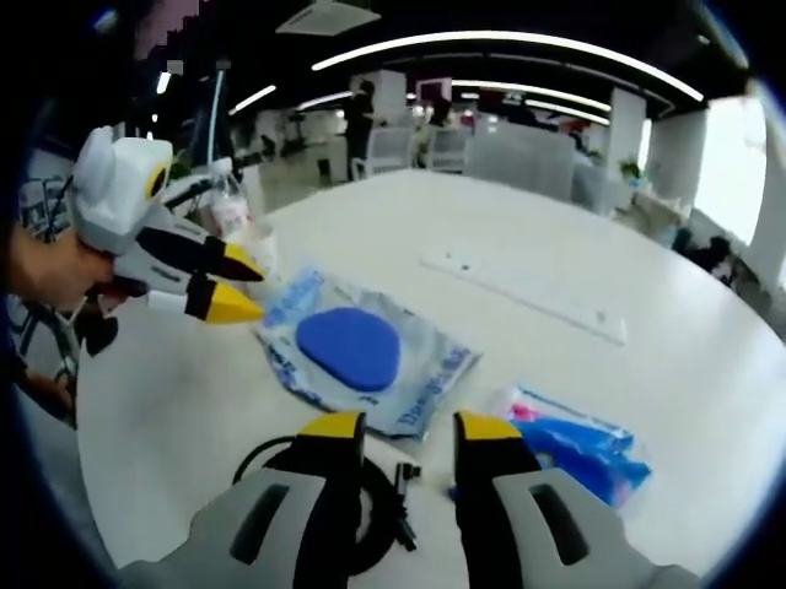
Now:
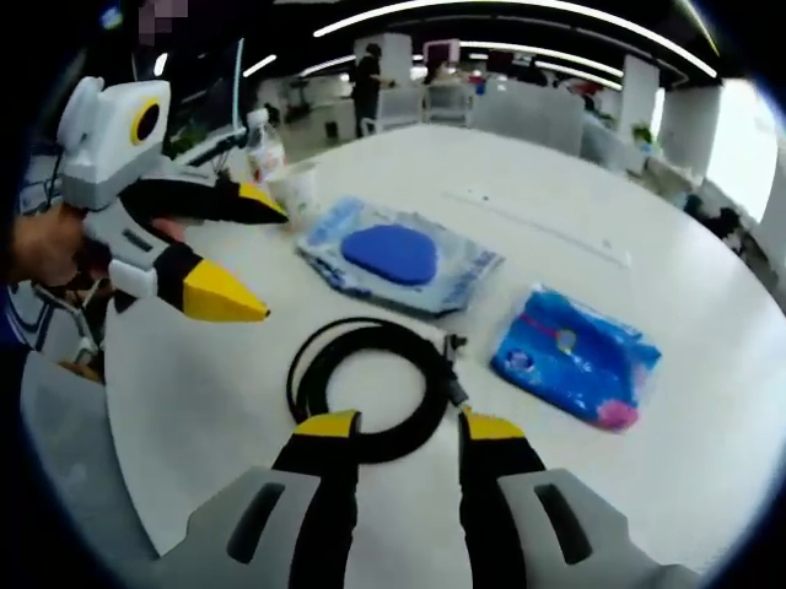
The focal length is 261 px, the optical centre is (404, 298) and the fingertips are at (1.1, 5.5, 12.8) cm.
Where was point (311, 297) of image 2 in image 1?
[261, 393]
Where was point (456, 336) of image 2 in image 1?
[410, 466]
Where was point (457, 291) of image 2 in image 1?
[417, 408]
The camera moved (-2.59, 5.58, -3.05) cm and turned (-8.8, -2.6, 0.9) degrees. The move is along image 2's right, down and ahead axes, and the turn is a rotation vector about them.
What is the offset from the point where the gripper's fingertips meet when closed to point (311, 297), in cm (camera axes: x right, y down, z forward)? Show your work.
In image 1: (261, 393)
Lens distortion: too large to triangulate
Estimated depth ≈ 24.1 cm
Right of the camera ≈ -9.0 cm
Down from the camera ≈ -0.1 cm
Offset = (right, down, depth) − fingertips = (-9.0, -0.1, 24.1) − (1.1, 5.5, 12.8) = (-10.1, -5.6, 11.3) cm
Would the fingertips close on that exact spot? no
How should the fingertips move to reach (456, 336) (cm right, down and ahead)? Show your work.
In image 1: (410, 466)
Lens distortion: too large to triangulate
Estimated depth ≈ 18.5 cm
Right of the camera = (x − centre x) × depth ÷ focal length = (456 − 404) × 18.5 ÷ 261 = 3.7 cm
Down from the camera = (y − centre y) × depth ÷ focal length = (336 − 298) × 18.5 ÷ 261 = 2.7 cm
Offset = (right, down, depth) − fingertips = (3.7, 2.7, 18.5) − (1.1, 5.5, 12.8) = (2.6, -2.8, 5.7) cm
Would the fingertips close on that exact spot? no
